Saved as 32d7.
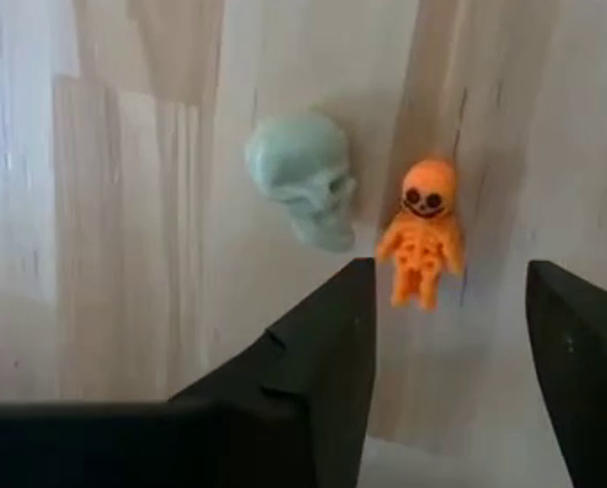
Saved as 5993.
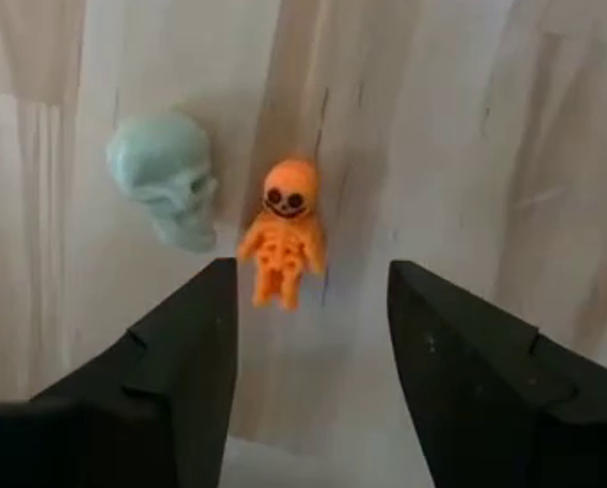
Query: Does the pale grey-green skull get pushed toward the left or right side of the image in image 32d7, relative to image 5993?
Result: right
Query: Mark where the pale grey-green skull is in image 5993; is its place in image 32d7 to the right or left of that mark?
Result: right
